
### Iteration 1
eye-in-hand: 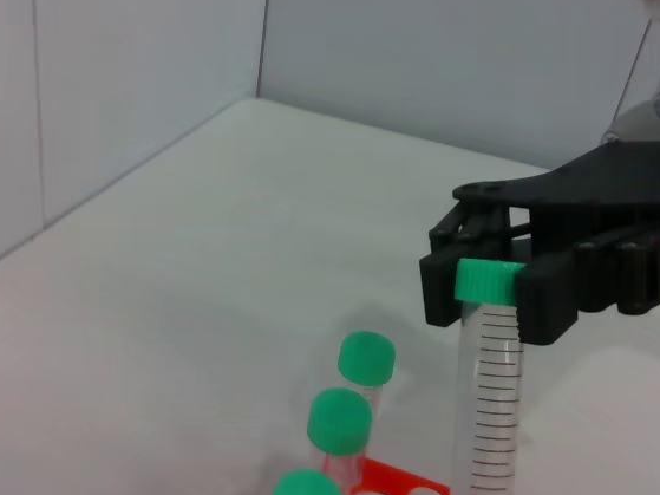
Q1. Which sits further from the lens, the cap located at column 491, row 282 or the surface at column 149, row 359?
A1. surface at column 149, row 359


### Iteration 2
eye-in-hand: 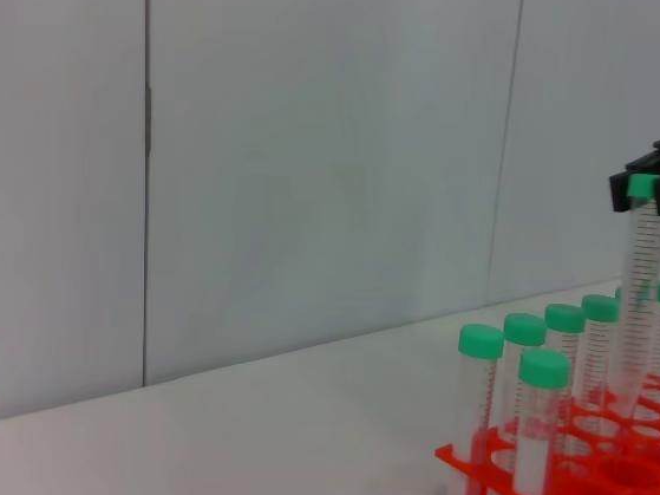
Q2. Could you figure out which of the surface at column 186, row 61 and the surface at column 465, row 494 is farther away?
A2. surface at column 186, row 61

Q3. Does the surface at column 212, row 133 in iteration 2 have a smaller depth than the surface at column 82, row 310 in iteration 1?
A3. no

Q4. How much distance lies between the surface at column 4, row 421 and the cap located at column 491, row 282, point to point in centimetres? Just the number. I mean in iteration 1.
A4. 27.6

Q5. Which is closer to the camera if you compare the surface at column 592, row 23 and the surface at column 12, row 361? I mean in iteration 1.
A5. surface at column 12, row 361

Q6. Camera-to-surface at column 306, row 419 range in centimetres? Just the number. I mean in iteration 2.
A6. 50.8

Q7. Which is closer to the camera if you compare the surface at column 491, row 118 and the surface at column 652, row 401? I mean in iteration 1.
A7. surface at column 652, row 401

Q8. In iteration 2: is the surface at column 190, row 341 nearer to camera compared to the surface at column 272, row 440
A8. no

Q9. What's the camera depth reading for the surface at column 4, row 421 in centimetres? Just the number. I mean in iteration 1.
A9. 36.2

